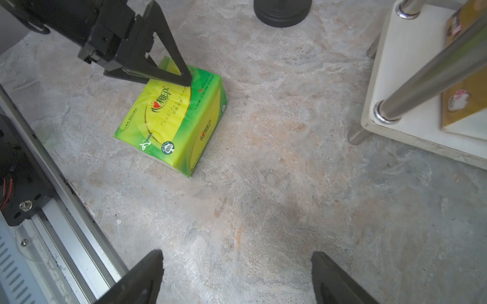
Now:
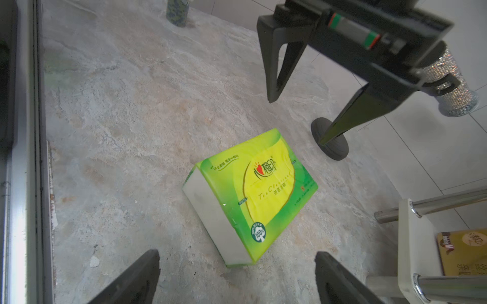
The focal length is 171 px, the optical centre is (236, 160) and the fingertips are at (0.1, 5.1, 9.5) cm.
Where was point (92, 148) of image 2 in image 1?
[87, 169]
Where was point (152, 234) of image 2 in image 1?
[140, 195]
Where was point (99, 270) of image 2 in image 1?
[123, 224]
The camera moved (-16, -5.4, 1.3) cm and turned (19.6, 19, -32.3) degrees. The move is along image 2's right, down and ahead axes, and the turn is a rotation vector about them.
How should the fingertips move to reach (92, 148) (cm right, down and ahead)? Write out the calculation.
Match in image 1: (87, 169)
Lens distortion: small
With the camera's turn undone = (87, 169) rotated by (-19.6, -19, 32.3) degrees = (-41, 103)
Shift in x = -41 - 92 = -133 px
Pixels from centre = -41 - 236 = -277 px
Depth = (focal length * move right - pixels from centre * move ahead) / shift = (171 * (-16) - (-277) * 1.3) / (-133) = (-2736 - (-360.1)) / (-133) = -2375.9 / (-133) = 17.9 cm
Right of the camera = (x - centre x) * depth / focal length = (92 - 236) * 17.9 / 171 = -15.1 cm
Down from the camera = (y - centre y) * depth / focal length = (148 - 160) * 17.9 / 171 = -1.3 cm
From the fingertips = (right, down, depth) - fingertips = (-15.1, -1.3, 17.9) - (0.1, 5.1, 9.5) = (-15.2, -6.4, 8.4) cm
Would closing now pinch that exact spot? no
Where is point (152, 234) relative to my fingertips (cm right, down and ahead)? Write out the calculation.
Match in image 1: (140, 195)
Lens distortion: small
With the camera's turn undone = (140, 195) rotated by (-19.6, -19, 32.3) degrees = (5, 176)
Shift in x = 5 - 152 = -147 px
Pixels from centre = 5 - 236 = -231 px
Depth = (focal length * move right - pixels from centre * move ahead) / shift = (171 * (-16) - (-231) * 1.3) / (-147) = (-2736 - (-300.3)) / (-147) = -2435.7 / (-147) = 16.6 cm
Right of the camera ≈ -8.2 cm
Down from the camera ≈ 6.7 cm
From the fingertips = (right, down, depth) - fingertips = (-8.2, 6.7, 16.6) - (0.1, 5.1, 9.5) = (-8.3, 1.6, 7.1) cm
Would closing now pinch that exact spot? no
